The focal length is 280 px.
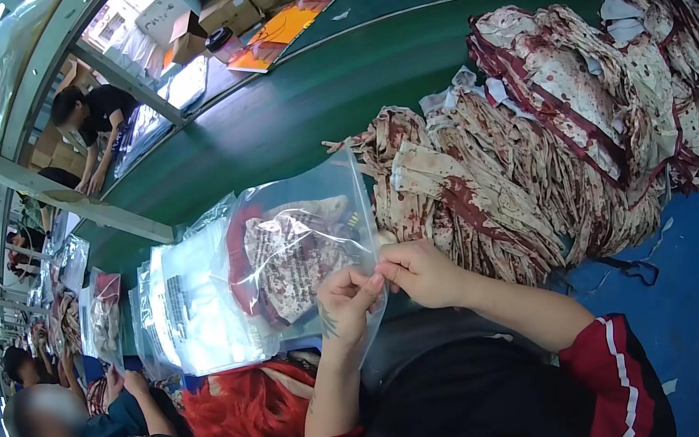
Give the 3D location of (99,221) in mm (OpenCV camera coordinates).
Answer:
(-563, -1, 453)

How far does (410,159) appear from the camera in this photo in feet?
1.45

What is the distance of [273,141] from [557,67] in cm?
62.7

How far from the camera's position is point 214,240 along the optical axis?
22.55 inches

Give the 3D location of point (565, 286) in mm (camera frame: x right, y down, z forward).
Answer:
(933, 279, 933)

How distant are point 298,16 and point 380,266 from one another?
0.93 m

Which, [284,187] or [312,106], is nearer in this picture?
[284,187]

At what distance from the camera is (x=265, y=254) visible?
450 mm

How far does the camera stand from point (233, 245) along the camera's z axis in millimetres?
493

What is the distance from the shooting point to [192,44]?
1528mm

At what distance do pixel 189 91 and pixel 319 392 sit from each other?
104.7 cm

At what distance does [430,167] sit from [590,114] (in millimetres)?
284

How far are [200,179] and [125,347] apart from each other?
63.7cm

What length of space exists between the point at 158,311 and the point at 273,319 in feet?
1.39

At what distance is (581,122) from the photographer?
29.8cm

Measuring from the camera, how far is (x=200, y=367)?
1.701 ft

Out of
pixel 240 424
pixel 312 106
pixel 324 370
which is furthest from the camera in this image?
pixel 312 106

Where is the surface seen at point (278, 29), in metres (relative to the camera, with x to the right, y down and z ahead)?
(-0.245, -0.671, 0.817)

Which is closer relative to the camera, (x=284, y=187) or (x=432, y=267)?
(x=432, y=267)

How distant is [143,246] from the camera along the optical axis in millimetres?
729

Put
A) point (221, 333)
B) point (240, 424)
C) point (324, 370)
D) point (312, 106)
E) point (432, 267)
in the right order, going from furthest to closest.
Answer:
point (312, 106) > point (221, 333) > point (240, 424) > point (324, 370) > point (432, 267)

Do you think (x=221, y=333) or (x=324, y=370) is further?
(x=221, y=333)

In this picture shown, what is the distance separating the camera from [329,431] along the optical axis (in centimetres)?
34.3
